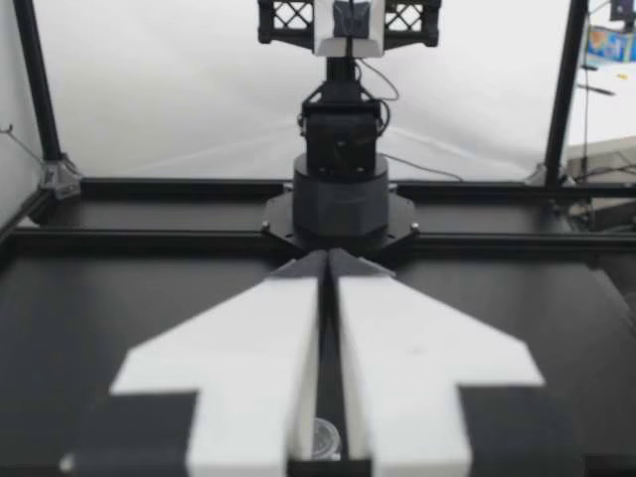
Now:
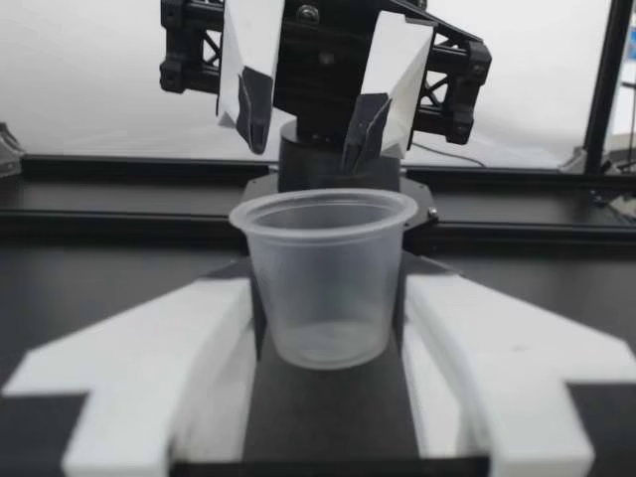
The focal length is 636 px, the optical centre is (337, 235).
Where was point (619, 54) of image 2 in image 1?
[570, 89]
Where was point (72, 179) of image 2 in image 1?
[122, 198]
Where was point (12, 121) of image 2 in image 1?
[71, 150]
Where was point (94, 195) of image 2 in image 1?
[143, 213]
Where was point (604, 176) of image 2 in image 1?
[561, 187]
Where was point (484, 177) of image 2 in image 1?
[462, 190]
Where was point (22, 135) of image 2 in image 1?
[80, 161]
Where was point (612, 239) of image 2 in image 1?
[558, 245]
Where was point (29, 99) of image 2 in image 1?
[82, 130]
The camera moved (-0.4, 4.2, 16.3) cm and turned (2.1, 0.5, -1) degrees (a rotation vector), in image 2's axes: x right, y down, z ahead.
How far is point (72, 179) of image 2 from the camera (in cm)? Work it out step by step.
Match in image 1: (122, 198)
Lens distortion: small
Corrected for the turn = (122, 198) rotated by (-2.1, -0.5, 1) degrees = (117, 217)
Parallax in x = 117 - 72 = 45 px
Pixels from centre = 117 - 337 = -220 px
Depth = (focal length * move right - pixels from centre * move ahead) / parallax = (636 * (-0.4) - (-220) * 16.3) / 45 = (-254.4 - (-3586)) / 45 = 3331.6 / 45 = 74.0 cm
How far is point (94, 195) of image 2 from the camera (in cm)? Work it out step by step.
Match in image 1: (143, 213)
Lens distortion: small
Corrected for the turn = (143, 213) rotated by (-2.1, -0.5, 1) degrees = (137, 233)
Parallax in x = 137 - 94 = 43 px
Pixels from centre = 137 - 337 = -200 px
Depth = (focal length * move right - pixels from centre * move ahead) / parallax = (636 * (-0.4) - (-200) * 16.3) / 43 = (-254.4 - (-3260)) / 43 = 3005.6 / 43 = 69.9 cm
